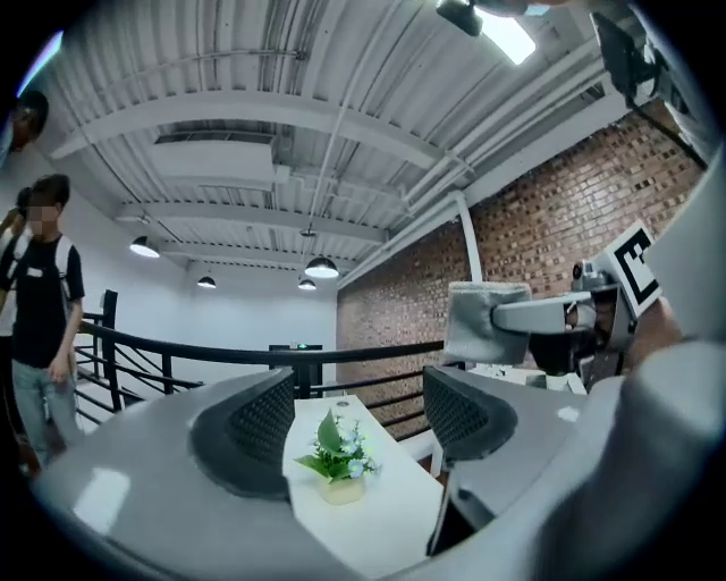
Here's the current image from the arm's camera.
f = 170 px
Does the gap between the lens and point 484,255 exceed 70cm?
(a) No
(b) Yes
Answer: (b)
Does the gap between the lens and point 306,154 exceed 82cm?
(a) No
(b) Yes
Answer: (b)
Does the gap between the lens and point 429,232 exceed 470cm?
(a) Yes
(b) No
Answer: (b)
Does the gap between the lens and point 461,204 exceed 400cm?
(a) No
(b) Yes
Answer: (a)
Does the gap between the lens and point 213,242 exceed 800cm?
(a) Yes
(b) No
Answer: (b)
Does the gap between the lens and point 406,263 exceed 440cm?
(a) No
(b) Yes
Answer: (a)
